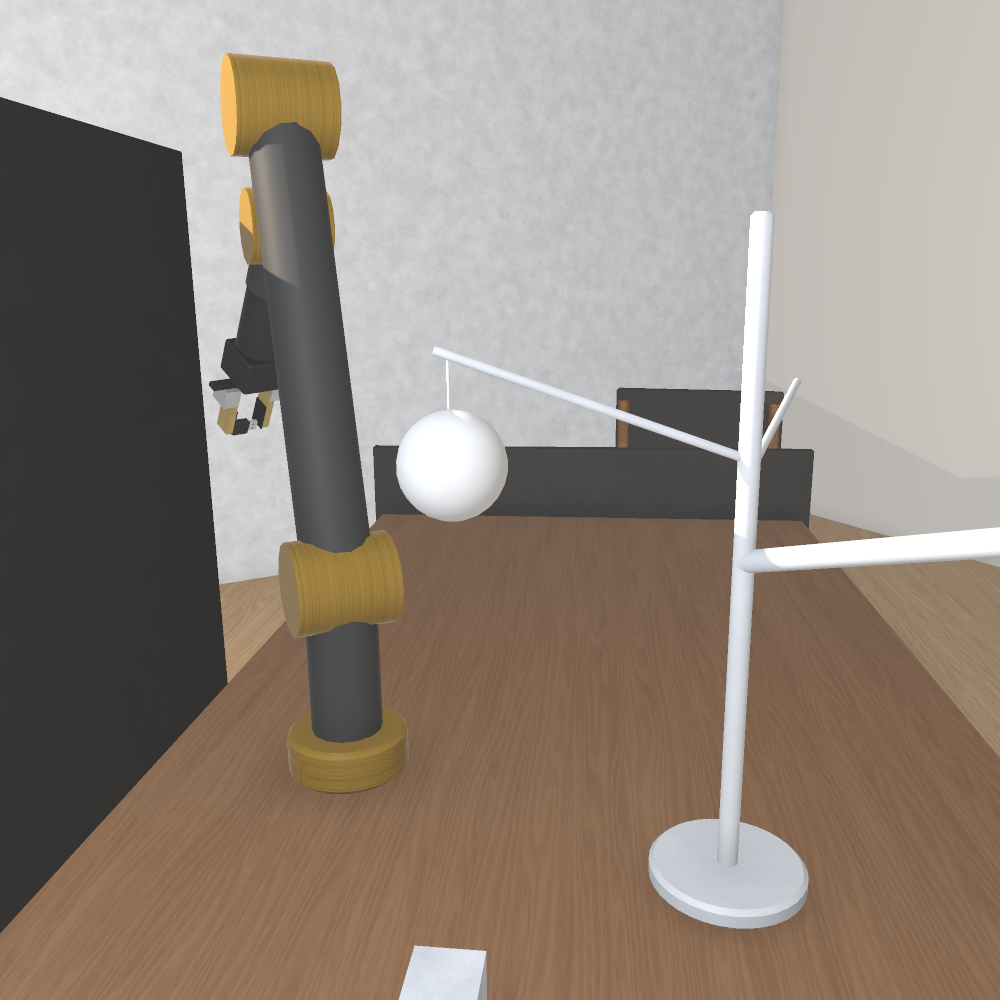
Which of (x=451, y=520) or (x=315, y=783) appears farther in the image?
(x=315, y=783)

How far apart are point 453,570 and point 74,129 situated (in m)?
0.748

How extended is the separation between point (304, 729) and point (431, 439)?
34.1cm

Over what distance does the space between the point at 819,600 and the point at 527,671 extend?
1.359ft

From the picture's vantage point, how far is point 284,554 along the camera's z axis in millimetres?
698

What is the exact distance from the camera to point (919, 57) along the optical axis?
3.663m

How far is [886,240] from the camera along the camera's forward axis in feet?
12.792

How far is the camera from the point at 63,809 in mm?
1164

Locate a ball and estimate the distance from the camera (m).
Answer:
[451, 465], 0.500 m

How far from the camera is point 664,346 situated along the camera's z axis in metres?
4.303

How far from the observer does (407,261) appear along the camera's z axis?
142.37 inches

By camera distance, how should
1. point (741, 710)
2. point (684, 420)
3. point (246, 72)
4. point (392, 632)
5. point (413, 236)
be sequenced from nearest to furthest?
point (741, 710)
point (246, 72)
point (392, 632)
point (684, 420)
point (413, 236)

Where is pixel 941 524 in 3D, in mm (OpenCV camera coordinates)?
(1849, 103, 3832)

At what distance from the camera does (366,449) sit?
3.694 meters

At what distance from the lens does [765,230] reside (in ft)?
1.642

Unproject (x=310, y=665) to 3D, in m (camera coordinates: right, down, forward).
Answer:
(-0.148, 0.129, 0.715)

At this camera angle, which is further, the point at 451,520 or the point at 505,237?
the point at 505,237

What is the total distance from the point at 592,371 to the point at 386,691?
3385 millimetres
